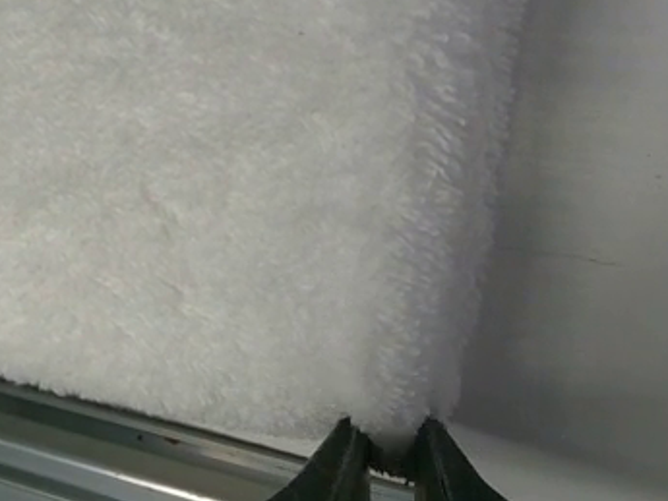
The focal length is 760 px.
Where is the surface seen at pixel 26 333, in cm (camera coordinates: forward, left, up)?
(14.9, 5.8, -1.6)

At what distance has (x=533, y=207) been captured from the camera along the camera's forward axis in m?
0.124

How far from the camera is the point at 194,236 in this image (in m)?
0.127

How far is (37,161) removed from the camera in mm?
133

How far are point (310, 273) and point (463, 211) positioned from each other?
26 millimetres

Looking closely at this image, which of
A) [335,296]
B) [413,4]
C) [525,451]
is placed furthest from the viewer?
[525,451]

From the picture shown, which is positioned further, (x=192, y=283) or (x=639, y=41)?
(x=192, y=283)

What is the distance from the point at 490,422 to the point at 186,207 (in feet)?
0.235

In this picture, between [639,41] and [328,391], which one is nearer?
[639,41]

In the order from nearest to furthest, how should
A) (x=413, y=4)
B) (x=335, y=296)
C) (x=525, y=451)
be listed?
1. (x=413, y=4)
2. (x=335, y=296)
3. (x=525, y=451)

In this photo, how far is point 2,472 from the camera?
23.2 cm

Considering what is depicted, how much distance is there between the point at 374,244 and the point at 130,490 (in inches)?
5.17

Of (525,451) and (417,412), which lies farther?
(525,451)

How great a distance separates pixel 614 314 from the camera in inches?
4.97

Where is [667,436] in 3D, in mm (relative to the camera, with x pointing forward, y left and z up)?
(132, -61, -34)

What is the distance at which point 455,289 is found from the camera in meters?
0.119

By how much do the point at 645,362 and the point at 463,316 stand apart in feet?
0.110

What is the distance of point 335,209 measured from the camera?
115mm

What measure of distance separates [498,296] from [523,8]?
1.93 inches

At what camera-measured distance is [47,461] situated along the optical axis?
0.219 m

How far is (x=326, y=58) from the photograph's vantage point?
10.7 cm

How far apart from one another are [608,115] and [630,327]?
37 mm

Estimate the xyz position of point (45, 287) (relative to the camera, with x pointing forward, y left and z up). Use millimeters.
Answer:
(142, 52, -7)
